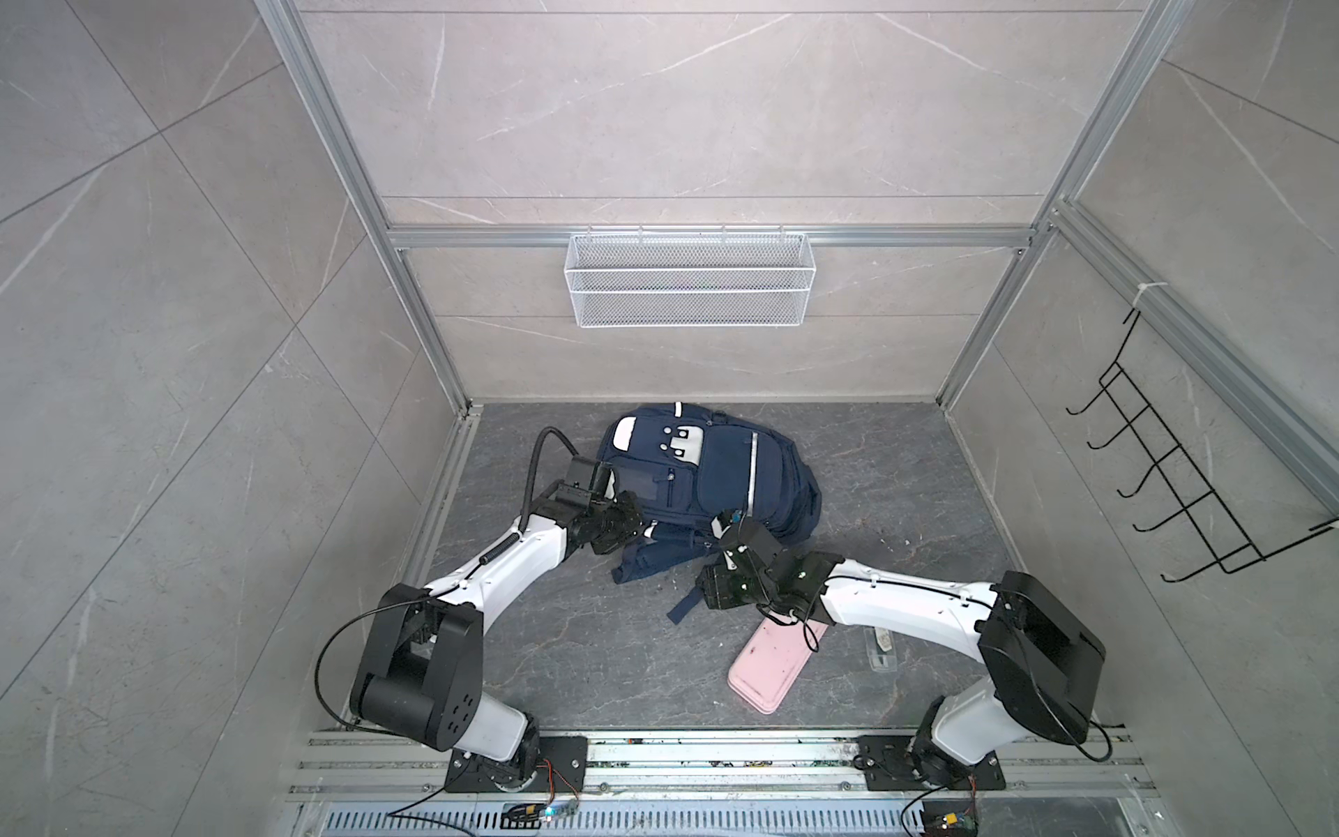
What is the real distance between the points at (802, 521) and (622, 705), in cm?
43.7
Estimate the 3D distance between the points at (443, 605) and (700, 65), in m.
0.791
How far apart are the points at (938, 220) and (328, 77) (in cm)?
102.4
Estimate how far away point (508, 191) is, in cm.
89.1
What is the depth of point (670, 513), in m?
0.913
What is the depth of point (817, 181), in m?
0.874
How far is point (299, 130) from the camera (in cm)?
75.5
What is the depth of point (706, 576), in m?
0.783
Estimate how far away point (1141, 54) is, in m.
0.724
